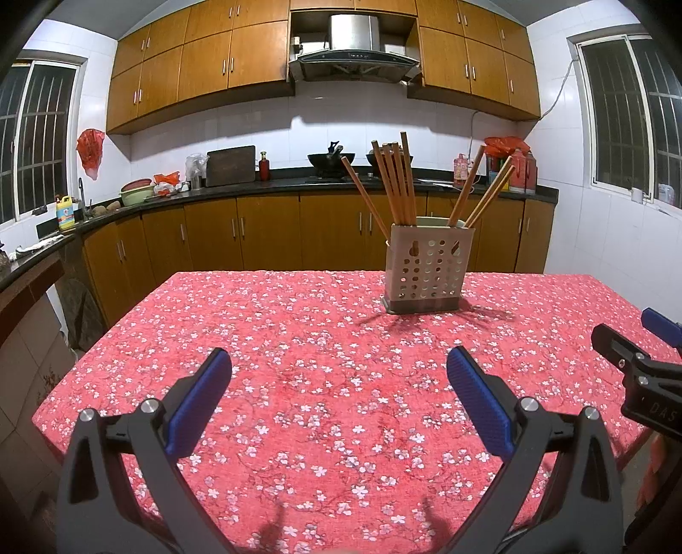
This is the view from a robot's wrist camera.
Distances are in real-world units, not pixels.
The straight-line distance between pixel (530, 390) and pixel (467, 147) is 221.0 cm.
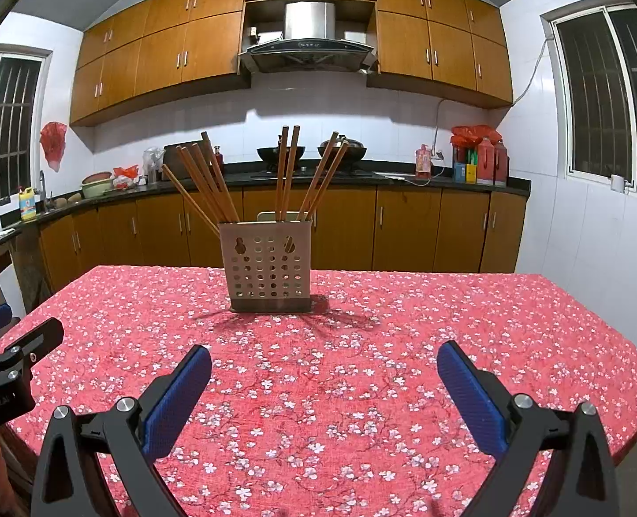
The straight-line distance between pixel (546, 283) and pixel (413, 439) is 58.6 cm.
